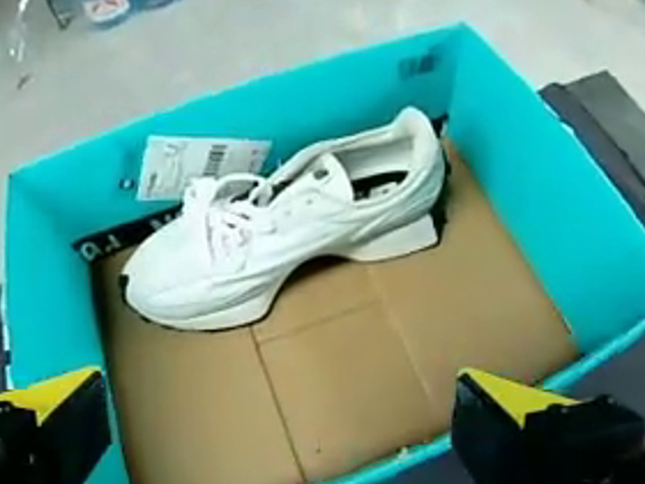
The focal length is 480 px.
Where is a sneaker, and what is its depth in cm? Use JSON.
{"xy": [284, 222], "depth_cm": 34.8}
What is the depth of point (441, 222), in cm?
43.4
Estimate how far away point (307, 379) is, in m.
0.377
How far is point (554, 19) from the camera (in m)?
1.773
